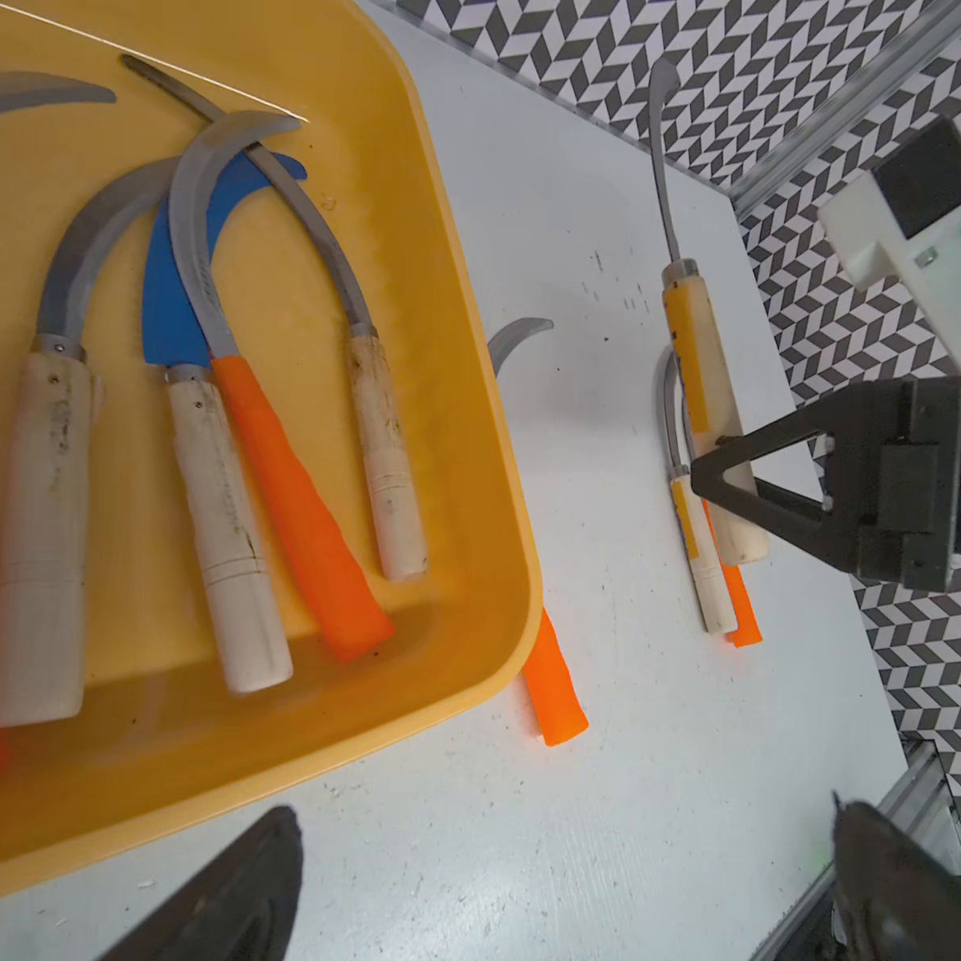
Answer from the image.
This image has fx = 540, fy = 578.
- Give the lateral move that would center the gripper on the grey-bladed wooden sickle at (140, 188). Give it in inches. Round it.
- Left 7 in.
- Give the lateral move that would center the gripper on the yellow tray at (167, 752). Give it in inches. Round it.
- Left 5 in.
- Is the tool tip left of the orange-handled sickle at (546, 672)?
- Yes.
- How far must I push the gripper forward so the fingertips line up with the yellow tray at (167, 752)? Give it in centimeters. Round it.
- About 8 cm.
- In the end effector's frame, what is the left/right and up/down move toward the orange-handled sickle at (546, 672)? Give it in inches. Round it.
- Right 1 in, down 5 in.
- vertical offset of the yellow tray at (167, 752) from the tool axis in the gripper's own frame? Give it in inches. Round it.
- Down 3 in.
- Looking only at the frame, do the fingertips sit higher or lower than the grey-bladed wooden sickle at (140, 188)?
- Lower.
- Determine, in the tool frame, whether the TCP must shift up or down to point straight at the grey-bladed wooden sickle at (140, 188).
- Up.
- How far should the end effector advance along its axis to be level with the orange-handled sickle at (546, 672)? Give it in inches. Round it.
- About 7 in.
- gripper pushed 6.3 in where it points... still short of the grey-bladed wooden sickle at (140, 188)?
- Yes.
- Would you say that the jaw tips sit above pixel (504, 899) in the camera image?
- Yes.
